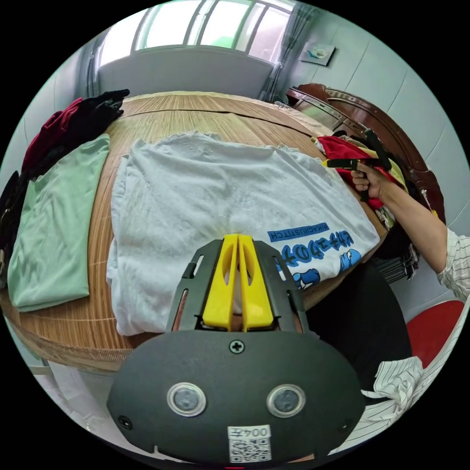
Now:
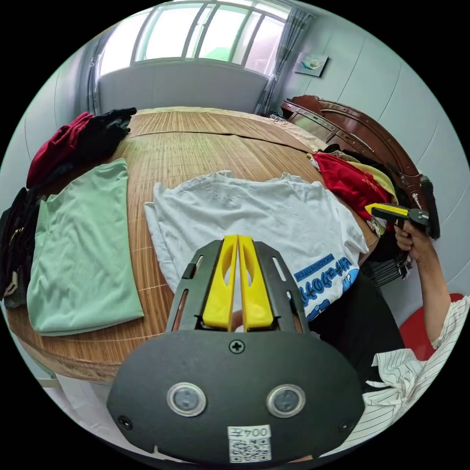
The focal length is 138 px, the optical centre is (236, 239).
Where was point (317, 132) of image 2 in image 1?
[323, 122]
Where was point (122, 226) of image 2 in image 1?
[89, 196]
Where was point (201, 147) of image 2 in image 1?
[192, 123]
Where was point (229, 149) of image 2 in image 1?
[223, 124]
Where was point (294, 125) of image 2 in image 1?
[299, 112]
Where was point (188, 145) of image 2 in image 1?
[178, 121]
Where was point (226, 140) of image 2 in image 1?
[222, 117]
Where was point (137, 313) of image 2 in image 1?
[82, 290]
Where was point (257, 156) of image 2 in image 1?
[254, 132]
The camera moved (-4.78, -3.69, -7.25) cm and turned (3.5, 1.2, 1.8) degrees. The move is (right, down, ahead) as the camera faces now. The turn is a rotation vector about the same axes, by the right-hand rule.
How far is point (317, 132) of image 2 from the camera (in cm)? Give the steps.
Match in image 1: (323, 122)
Lens distortion: too large to triangulate
Estimated depth ~ 127.9 cm
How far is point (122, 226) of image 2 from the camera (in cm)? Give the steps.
Match in image 1: (89, 196)
Lens distortion: too large to triangulate
Estimated depth ~ 24.0 cm
